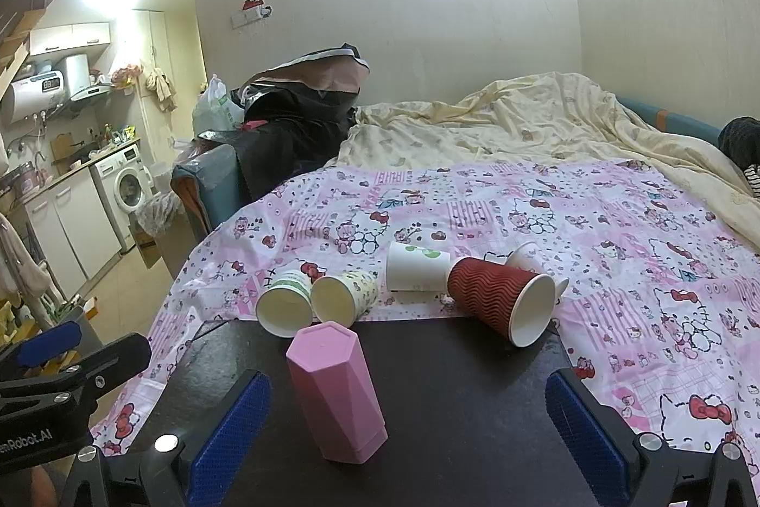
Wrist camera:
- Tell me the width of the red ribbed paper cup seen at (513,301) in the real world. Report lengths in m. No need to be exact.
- Approximately 0.07 metres
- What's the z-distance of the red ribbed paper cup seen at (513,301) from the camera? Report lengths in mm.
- Approximately 329 millimetres
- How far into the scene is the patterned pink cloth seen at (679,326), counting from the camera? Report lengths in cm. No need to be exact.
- Approximately 32 centimetres
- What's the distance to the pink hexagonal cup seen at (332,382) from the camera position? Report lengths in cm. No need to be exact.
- Approximately 21 centimetres
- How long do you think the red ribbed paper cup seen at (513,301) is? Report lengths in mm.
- Approximately 131 millimetres
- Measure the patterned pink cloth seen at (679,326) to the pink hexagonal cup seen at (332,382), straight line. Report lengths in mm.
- Approximately 420 millimetres
